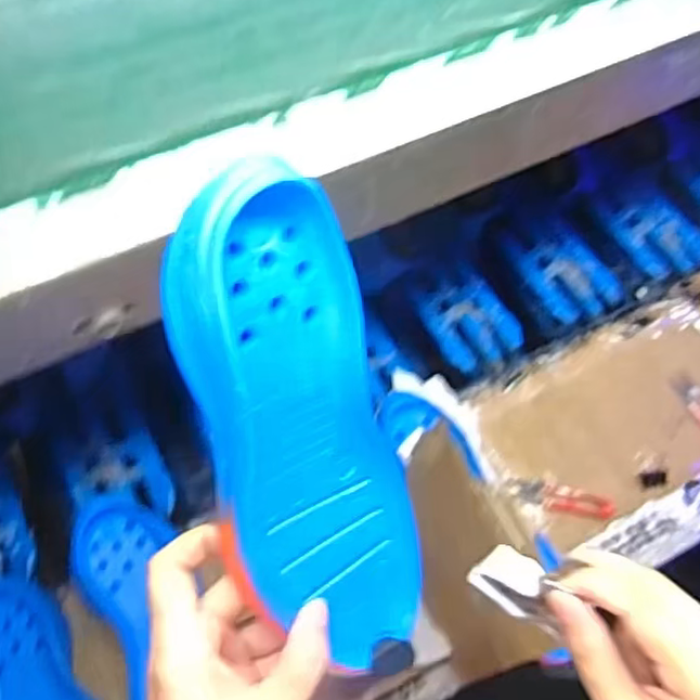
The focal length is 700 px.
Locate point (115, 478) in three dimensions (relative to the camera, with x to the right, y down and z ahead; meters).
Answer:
(-0.236, 0.129, 0.704)

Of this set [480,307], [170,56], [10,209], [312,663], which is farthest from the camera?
[480,307]

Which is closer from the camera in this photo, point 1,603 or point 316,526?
point 316,526

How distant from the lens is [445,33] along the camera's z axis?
0.42 meters

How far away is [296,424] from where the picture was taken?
0.31m

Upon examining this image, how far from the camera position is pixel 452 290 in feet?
2.70

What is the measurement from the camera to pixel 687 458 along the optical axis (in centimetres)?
69.3

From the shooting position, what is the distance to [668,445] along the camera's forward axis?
696mm

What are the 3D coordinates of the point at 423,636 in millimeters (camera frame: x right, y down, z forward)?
(63, 248, 605)

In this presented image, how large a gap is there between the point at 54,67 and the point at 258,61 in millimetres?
116

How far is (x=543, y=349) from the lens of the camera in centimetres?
75.5

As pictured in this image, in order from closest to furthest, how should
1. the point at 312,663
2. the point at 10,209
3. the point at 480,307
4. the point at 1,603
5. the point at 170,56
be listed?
the point at 312,663, the point at 10,209, the point at 170,56, the point at 1,603, the point at 480,307

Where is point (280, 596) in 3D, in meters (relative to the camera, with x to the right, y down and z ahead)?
(-0.031, 0.110, 0.311)

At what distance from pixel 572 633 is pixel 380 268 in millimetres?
507

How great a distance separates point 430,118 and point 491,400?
0.39m

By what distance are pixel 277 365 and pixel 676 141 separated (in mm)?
805

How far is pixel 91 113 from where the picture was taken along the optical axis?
38.4 cm

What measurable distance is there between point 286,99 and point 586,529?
49.9 cm

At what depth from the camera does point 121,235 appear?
34.5cm

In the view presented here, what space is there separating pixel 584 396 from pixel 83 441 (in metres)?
0.52

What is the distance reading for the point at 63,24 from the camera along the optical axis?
41.6 centimetres

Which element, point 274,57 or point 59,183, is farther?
point 274,57

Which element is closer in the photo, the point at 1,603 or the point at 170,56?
the point at 170,56
